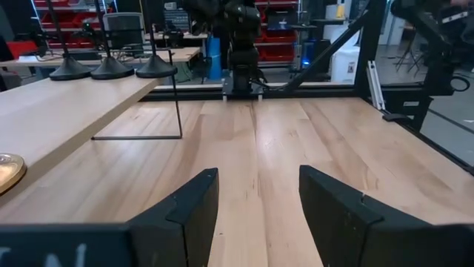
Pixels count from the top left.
**How far does the camera sit from the black bases at column 112, row 68? Answer in a sentence.**
The scene depth at the black bases at column 112, row 68 is 38.5 centimeters.

**What lateral offset do the fingertips have to make up to be aligned with the black bases at column 112, row 68? Answer in a sentence.**
The TCP must translate sideways to align with the black bases at column 112, row 68, by 21.6 centimeters left.

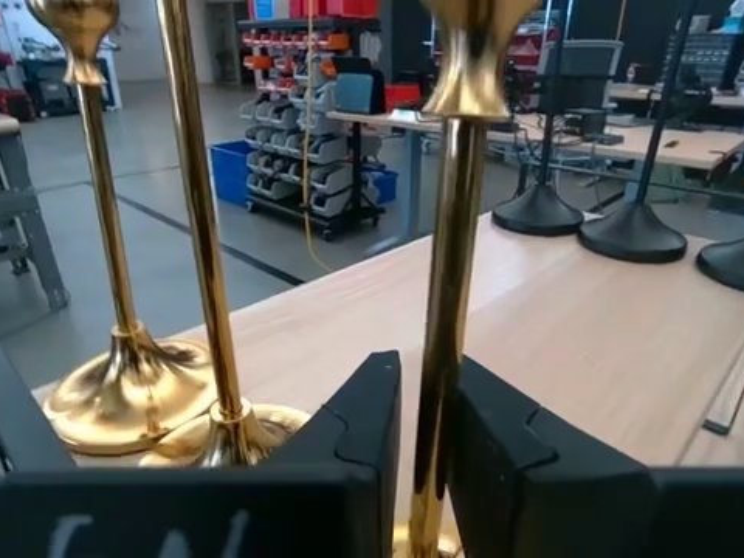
**How far does the camera sit from the thin gold stem at column 445, row 310? Answer in a sentence.**
The scene depth at the thin gold stem at column 445, row 310 is 7.7 centimeters.

**What lateral offset do the fingertips have to make up to be aligned with the thin gold stem at column 445, row 310? Answer in a sentence.**
The TCP must translate sideways to align with the thin gold stem at column 445, row 310, by 0.1 centimeters right.

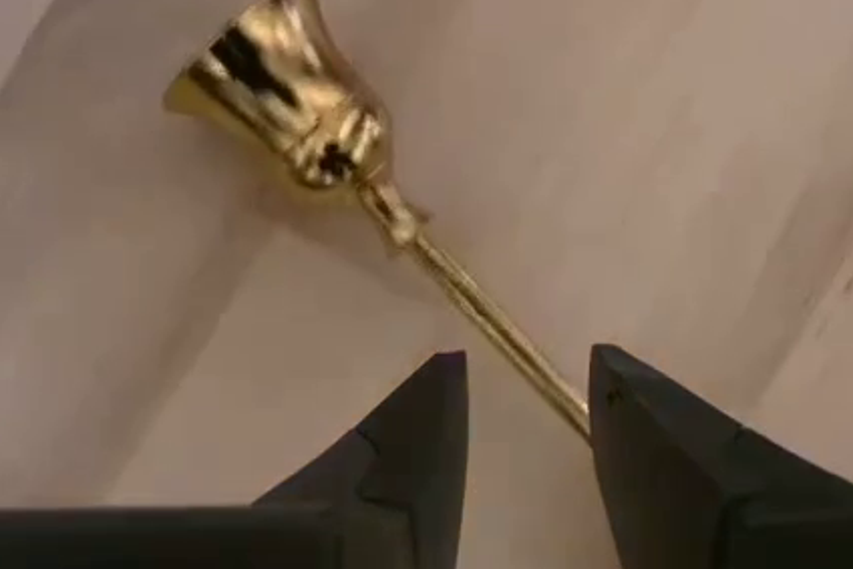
**How far does the camera sit from the fallen gold holder at column 361, row 157? Answer in a sentence.**
The scene depth at the fallen gold holder at column 361, row 157 is 11.5 centimeters.

**What lateral offset do the fingertips have to make up to be aligned with the fallen gold holder at column 361, row 157? Answer in a sentence.**
The TCP must translate sideways to align with the fallen gold holder at column 361, row 157, by 3.0 centimeters left.

